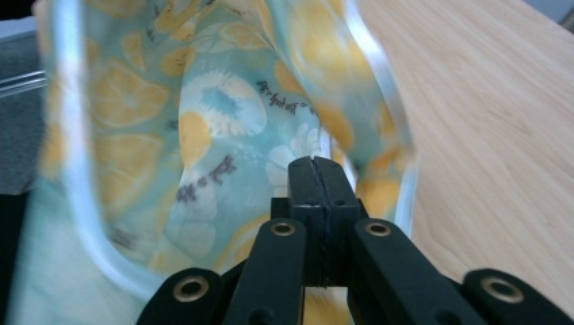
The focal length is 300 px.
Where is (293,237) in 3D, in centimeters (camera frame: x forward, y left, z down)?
(6.8, -0.2, 1.7)

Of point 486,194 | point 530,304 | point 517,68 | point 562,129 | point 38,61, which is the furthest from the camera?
point 38,61

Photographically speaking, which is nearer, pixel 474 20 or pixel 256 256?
pixel 256 256

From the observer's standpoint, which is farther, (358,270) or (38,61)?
(38,61)

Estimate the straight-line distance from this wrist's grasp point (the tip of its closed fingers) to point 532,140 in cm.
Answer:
29.1

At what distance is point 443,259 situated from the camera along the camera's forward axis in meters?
0.221

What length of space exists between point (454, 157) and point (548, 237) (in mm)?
93

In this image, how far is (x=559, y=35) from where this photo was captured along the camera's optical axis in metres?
0.377

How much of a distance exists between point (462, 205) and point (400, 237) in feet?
0.707

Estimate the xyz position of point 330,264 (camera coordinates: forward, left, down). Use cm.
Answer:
(8.1, -1.2, 2.8)

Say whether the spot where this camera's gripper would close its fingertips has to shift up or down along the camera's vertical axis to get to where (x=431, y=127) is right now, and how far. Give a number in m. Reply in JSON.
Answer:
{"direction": "up", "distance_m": 0.040}

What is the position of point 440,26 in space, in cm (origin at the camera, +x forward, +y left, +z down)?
(37.4, -19.7, -17.4)

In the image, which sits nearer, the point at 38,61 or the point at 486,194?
the point at 486,194

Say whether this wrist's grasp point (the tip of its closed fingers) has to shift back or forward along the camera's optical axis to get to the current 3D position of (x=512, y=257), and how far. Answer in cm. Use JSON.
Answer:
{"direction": "forward", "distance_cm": 11.2}

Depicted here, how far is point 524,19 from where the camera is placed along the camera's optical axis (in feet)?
1.286

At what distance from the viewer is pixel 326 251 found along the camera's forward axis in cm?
8.1

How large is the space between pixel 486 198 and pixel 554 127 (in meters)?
0.127

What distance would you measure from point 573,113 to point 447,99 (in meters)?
0.132

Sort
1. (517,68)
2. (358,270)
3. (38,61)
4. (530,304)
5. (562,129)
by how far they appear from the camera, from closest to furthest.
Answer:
(530,304), (358,270), (562,129), (517,68), (38,61)

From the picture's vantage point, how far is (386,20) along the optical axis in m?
0.374

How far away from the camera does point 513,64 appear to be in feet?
1.125

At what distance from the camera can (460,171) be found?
10.37 inches

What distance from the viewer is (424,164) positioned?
26.5cm

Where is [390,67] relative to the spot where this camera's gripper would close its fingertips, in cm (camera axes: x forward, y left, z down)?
(21.7, -10.8, -11.3)

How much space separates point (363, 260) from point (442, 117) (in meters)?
0.277

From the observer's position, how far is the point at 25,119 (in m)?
0.999

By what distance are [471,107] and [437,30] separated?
12.8cm
